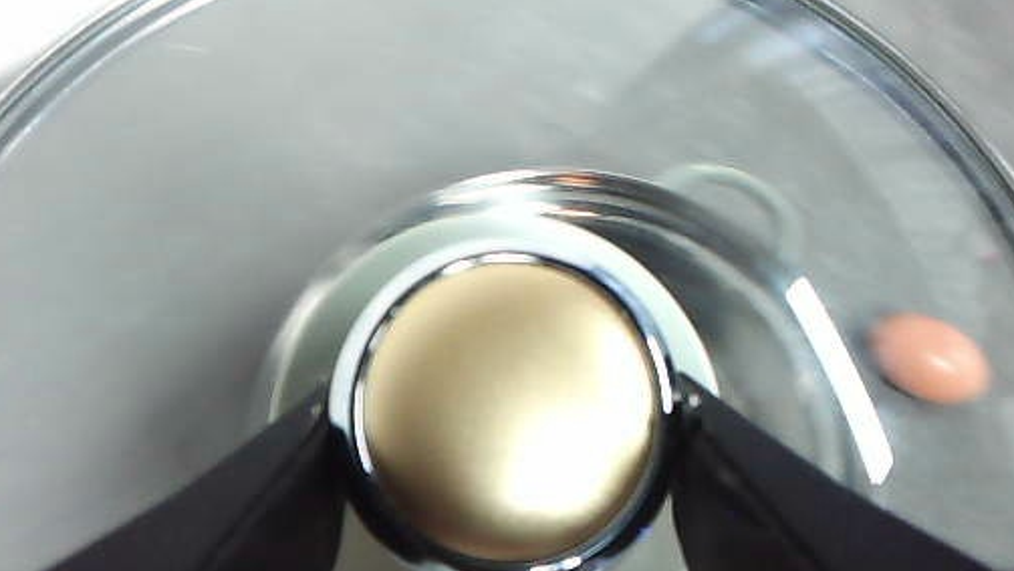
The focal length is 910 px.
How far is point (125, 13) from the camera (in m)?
0.199
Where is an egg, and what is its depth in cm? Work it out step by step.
Location: (934, 360)
Opposite edges: (915, 398), (942, 319)
Size in the image = √((942 - 915)² + (398 - 319)²) = 83 px
True size ≈ 4.8 cm
Distance = focal length × true size / size in the image = 910 × 4.8 / 83 = 52.6 cm
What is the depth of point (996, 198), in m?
0.195
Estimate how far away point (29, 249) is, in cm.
57.0
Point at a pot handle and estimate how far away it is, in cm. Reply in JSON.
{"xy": [515, 412], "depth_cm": 10.7}
